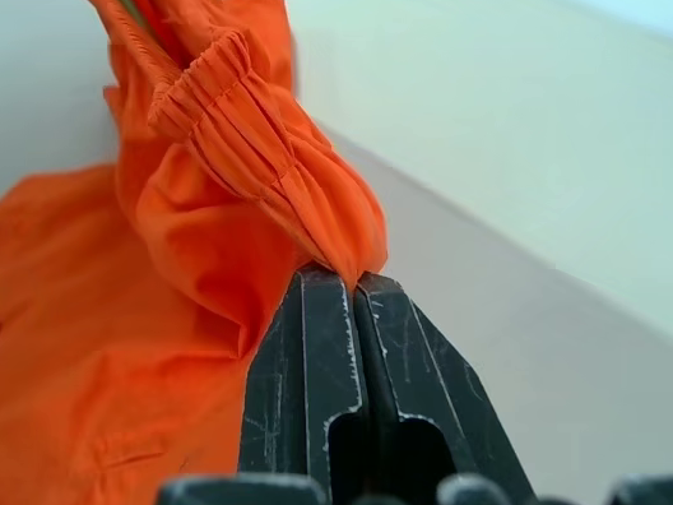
Give the depth of pixel (328, 207) relative to the camera. (in inches)
=> roughly 3.6 inches
Distance from pixel (1, 422) to pixel (70, 422) in inches?
=> roughly 1.2 inches
Compare the depth of pixel (70, 422) and pixel (344, 279); which is closer to the camera?
=> pixel (344, 279)
Is pixel (1, 422) set back farther from the camera than pixel (226, 89)? Answer yes or no.
=> yes
